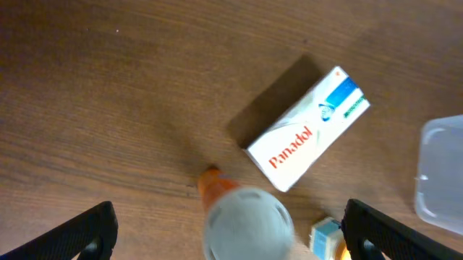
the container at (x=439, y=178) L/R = right
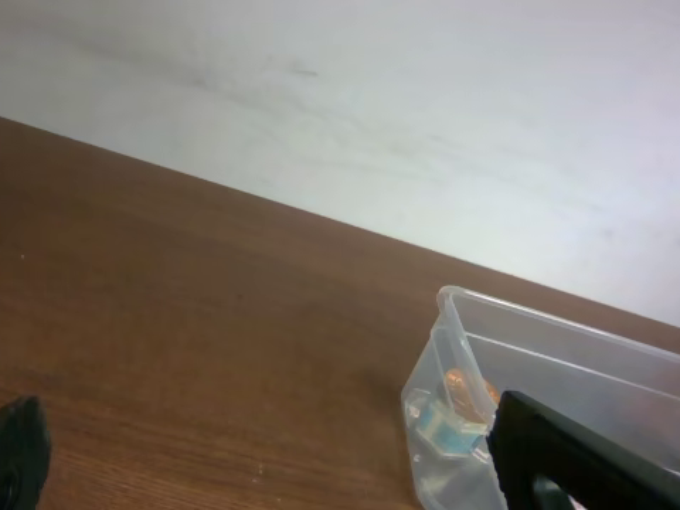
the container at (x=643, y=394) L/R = right
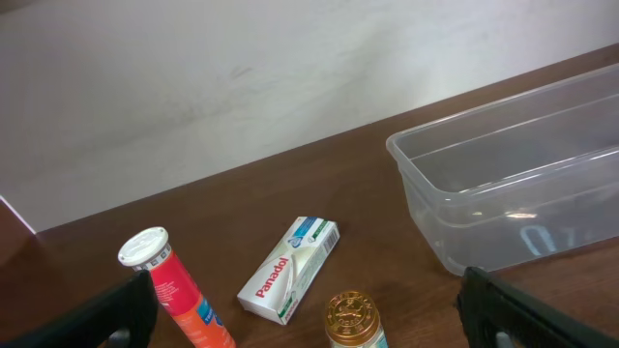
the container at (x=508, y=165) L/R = right
